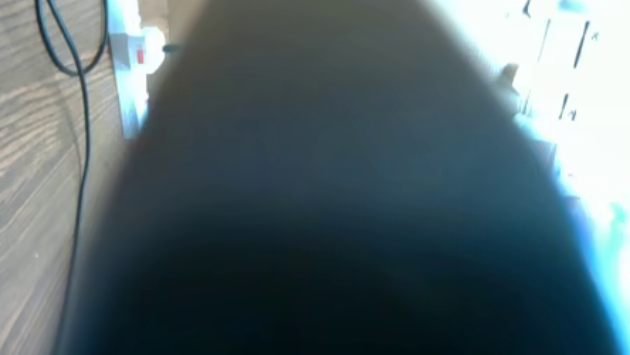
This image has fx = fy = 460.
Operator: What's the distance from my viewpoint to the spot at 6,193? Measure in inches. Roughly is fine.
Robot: Roughly 13 inches.
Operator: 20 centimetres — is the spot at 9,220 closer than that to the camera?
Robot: No.
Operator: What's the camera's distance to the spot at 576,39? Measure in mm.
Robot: The spot at 576,39 sits about 973 millimetres away.
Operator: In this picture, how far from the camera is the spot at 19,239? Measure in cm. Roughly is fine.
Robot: The depth is 34 centimetres.
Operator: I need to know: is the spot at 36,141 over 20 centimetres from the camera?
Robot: Yes.
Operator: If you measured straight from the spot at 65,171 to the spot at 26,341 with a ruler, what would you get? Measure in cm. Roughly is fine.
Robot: ~16 centimetres
